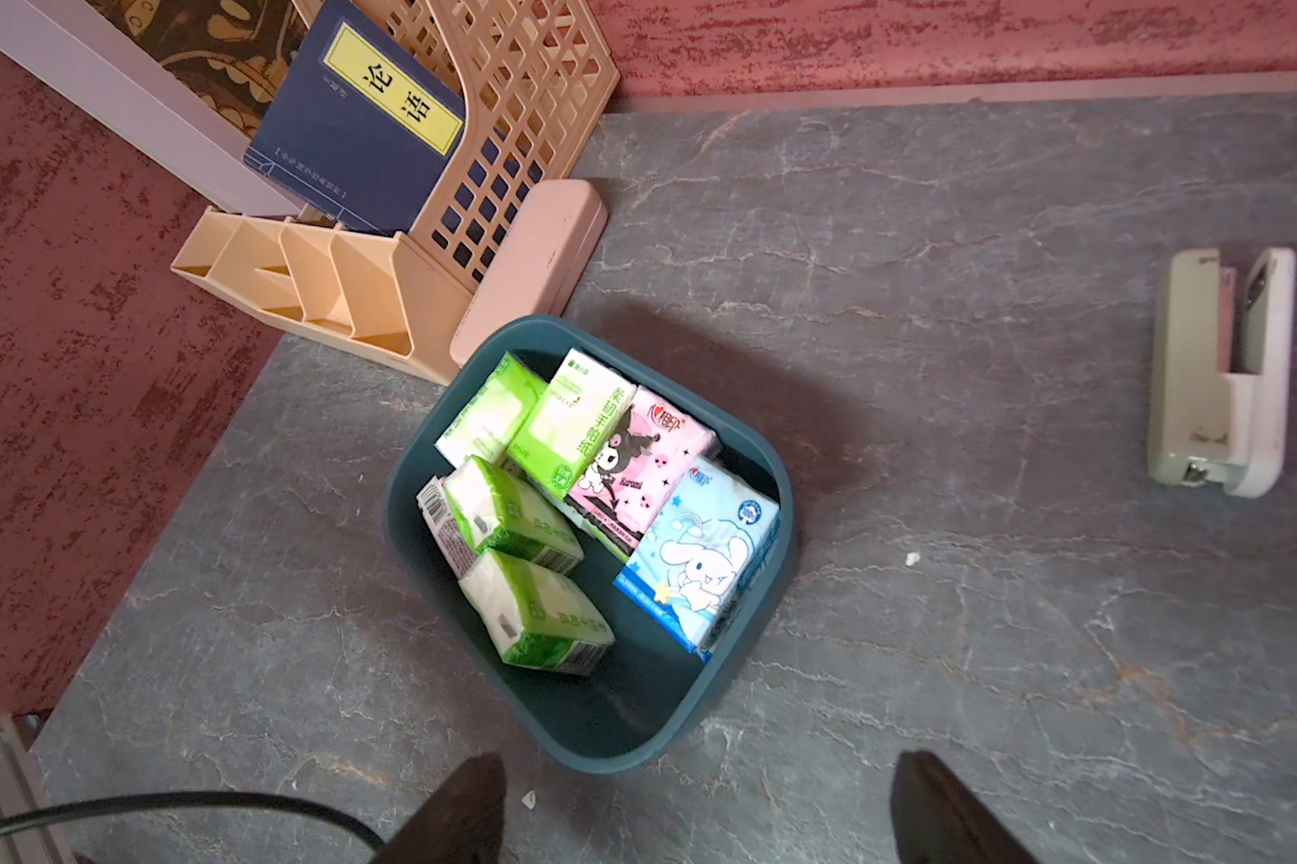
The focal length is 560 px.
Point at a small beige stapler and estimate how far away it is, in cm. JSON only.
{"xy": [1214, 370], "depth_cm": 23.1}
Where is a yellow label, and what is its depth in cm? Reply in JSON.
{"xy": [392, 90], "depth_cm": 42.5}
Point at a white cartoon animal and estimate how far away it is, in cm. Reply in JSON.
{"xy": [701, 562], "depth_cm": 25.5}
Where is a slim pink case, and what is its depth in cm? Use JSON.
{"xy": [532, 257], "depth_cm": 43.0}
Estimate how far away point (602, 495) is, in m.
0.293
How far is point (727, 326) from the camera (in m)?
0.372
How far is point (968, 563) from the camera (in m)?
0.269
